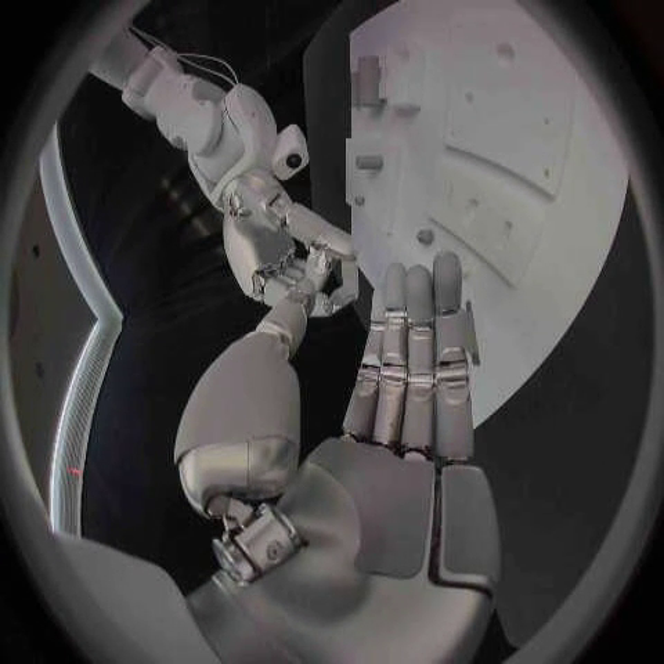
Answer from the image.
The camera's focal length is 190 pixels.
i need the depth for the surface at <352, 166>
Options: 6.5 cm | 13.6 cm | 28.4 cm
28.4 cm
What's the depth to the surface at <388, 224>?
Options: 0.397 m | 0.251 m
0.251 m
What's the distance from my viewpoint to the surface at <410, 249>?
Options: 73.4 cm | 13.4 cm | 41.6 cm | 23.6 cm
23.6 cm
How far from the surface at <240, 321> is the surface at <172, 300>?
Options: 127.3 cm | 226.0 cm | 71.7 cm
71.7 cm
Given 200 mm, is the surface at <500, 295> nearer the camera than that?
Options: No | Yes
Yes
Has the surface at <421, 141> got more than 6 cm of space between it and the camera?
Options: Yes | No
Yes
